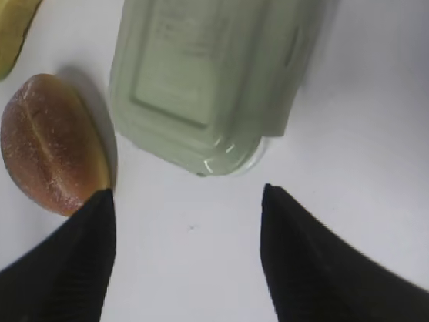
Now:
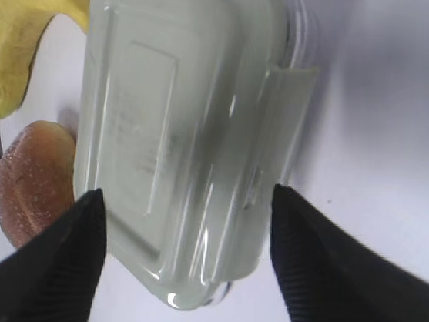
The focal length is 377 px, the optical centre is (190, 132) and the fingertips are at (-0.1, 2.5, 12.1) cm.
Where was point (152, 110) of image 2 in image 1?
[205, 1]
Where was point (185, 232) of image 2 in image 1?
[234, 98]
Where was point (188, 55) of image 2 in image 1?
out of view
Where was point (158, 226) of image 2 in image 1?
[207, 102]
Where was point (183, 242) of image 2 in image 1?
[232, 107]
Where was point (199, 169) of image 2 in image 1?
[249, 41]
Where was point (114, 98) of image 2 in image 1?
[164, 0]
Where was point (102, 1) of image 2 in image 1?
out of view
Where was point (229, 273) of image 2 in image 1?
[270, 127]
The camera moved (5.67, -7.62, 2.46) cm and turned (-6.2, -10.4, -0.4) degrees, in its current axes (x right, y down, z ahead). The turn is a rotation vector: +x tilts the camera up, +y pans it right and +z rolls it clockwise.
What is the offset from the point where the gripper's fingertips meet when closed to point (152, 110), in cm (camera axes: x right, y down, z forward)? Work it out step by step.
In image 1: (205, 1)
Lens distortion: small
With the camera's turn undone = (205, 1) rotated by (6.2, 10.4, 0.4) degrees = (278, -50)
Disparity in y = -50 - 110 = -160 px
Pixels from centre = -50 - 132 = -182 px
Depth = (focal length * move down - pixels from centre * move ahead) / disparity = (377 * (-7.62) - (-182) * 2.46) / (-160) = (-2872.74 - (-447.72)) / (-160) = -2425.02 / (-160) = 15.2 cm
Right of the camera = (x - centre x) * depth / focal length = (152 - 190) * 15.2 / 377 = -1.5 cm
Down from the camera = (y - centre y) * depth / focal length = (110 - 132) * 15.2 / 377 = -0.9 cm
From the fingertips = (right, down, depth) - fingertips = (-1.5, -0.9, 15.2) - (-0.1, 2.5, 12.1) = (-1.4, -3.4, 3.1) cm
Between the fingers? no
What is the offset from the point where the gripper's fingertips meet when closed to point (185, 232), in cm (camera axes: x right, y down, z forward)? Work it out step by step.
In image 1: (234, 98)
Lens distortion: small
With the camera's turn undone = (234, 98) rotated by (6.2, 10.4, 0.4) degrees = (307, 55)
Disparity in y = 55 - 232 = -177 px
Pixels from centre = 55 - 132 = -77 px
Depth = (focal length * move down - pixels from centre * move ahead) / disparity = (377 * (-7.62) - (-77) * 2.46) / (-177) = (-2872.74 - (-189.42)) / (-177) = -2683.32 / (-177) = 15.2 cm
Right of the camera = (x - centre x) * depth / focal length = (185 - 190) * 15.2 / 377 = -0.2 cm
Down from the camera = (y - centre y) * depth / focal length = (232 - 132) * 15.2 / 377 = 4.0 cm
From the fingertips = (right, down, depth) - fingertips = (-0.2, 4.0, 15.2) - (-0.1, 2.5, 12.1) = (-0.1, 1.5, 3.1) cm
Between the fingers? no
